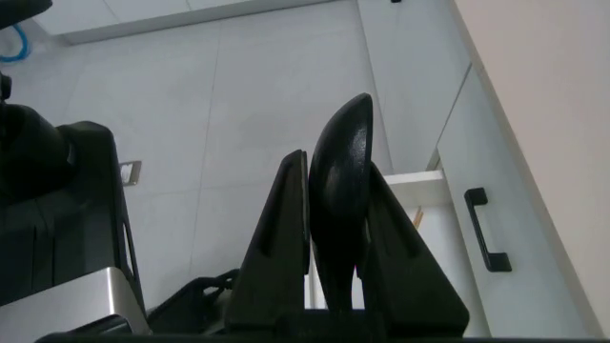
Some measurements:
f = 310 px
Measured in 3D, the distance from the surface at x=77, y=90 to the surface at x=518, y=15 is 211.9 centimetres.
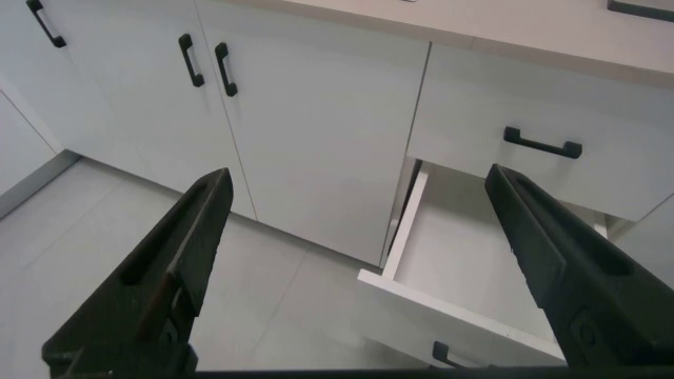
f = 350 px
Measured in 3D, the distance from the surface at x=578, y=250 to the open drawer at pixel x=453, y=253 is 64.6 centimetres.
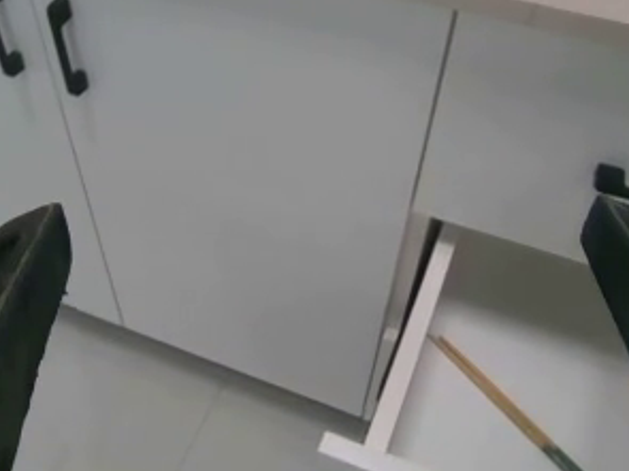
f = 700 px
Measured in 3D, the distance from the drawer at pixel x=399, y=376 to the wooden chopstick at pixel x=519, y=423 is 20.2 centimetres.
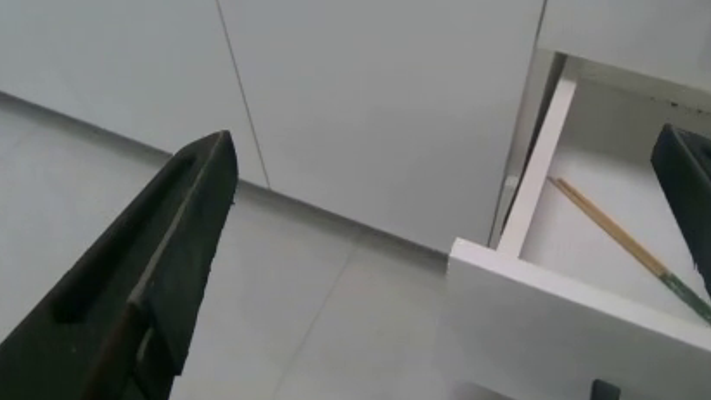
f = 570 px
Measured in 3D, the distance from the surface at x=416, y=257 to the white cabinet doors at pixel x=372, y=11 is 51.1 centimetres.
